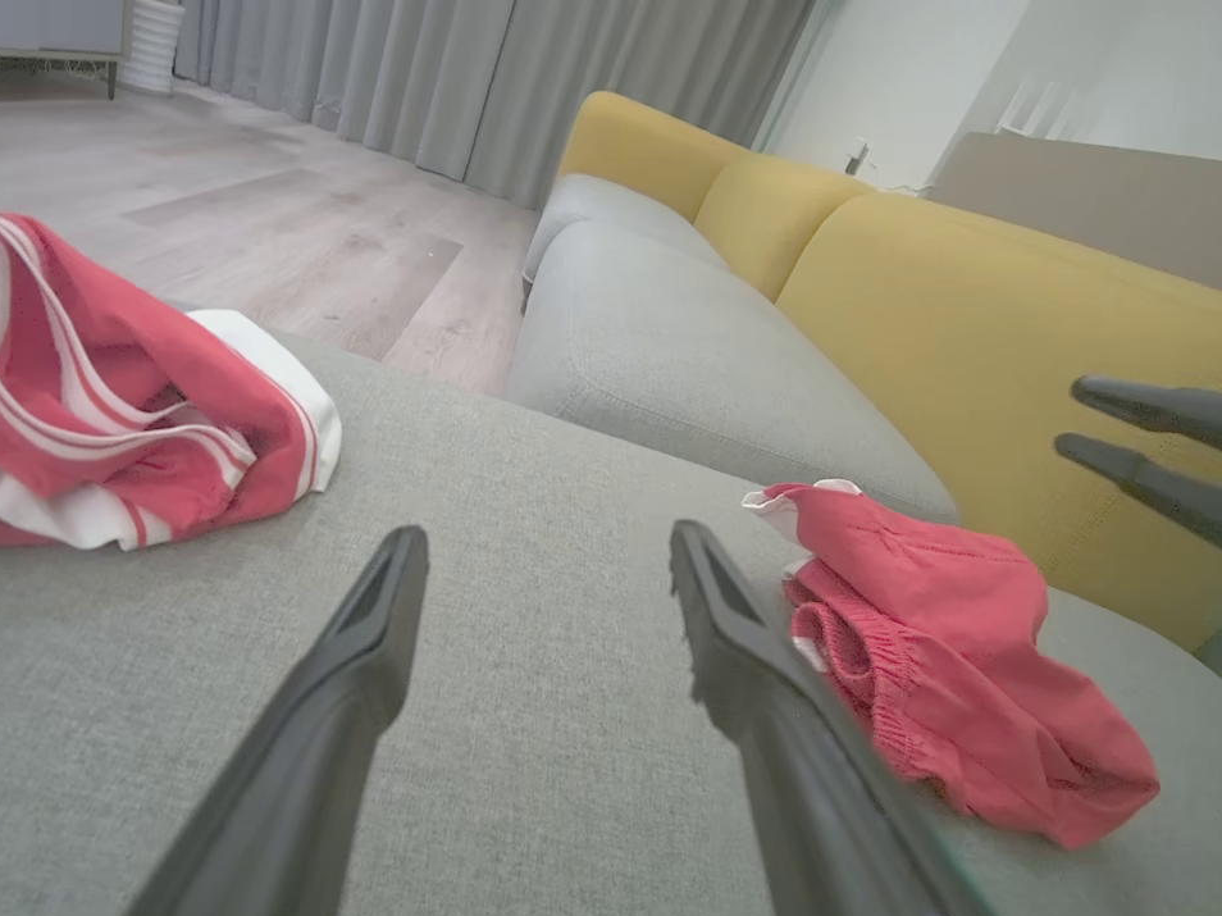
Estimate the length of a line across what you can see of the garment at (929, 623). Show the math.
Physical span ≈ 19.5 cm
Edge pixels: (821, 483), (1095, 839)
Span in the image = √((1095 − 821)² + (839 − 483)²) = 449 px
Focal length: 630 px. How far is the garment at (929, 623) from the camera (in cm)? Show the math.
Depth = focal length × physical span ÷ span in the image = 630 × 19.5 ÷ 449 = 27.4 cm
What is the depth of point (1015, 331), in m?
0.856
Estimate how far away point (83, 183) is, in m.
1.558
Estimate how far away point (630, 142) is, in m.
2.639
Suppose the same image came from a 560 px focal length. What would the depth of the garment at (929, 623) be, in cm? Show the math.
Depth = focal length × physical span ÷ span in the image = 560 × 19.5 ÷ 449 = 24.3 cm
